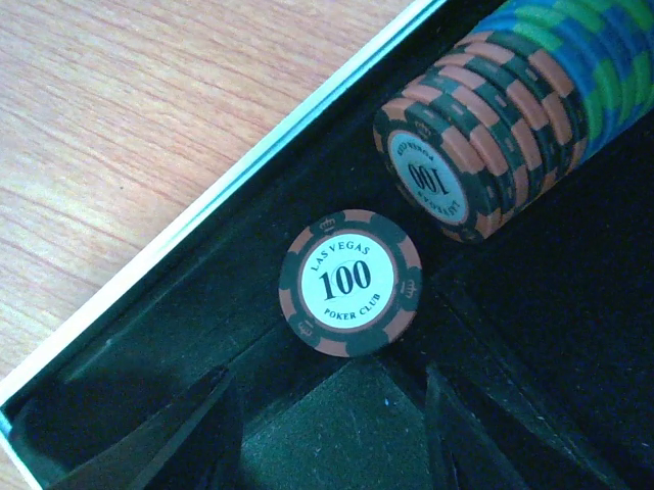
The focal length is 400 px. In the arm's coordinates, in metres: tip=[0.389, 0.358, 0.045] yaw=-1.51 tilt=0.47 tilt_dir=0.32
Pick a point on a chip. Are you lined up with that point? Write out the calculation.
Chip: pixel (351, 280)
Spot straight below the gripper: (342, 359)
Gap right in the picture ~ 0.004 m
Gap up in the picture ~ 0.025 m
Picture right, in the arm's axes = (cos(yaw), sin(yaw)) = (cos(-1.51), sin(-1.51)) = (0.061, -0.998)
Picture up, in the arm's axes = (-sin(yaw), cos(yaw)) = (0.998, 0.061)
Move = gap right * picture right + gap up * picture up = 0.004 * (0.061, -0.998) + 0.025 * (0.998, 0.061) = (0.025, -0.002) m
New position = tip + move = (0.389, 0.358) + (0.025, -0.002) = (0.414, 0.356) m
Length of the move = sqrt(0.025**2 + (-0.002)**2) = 0.025 m
Lined up (within 0.02 m)? 0.025 >= 0.02, so no
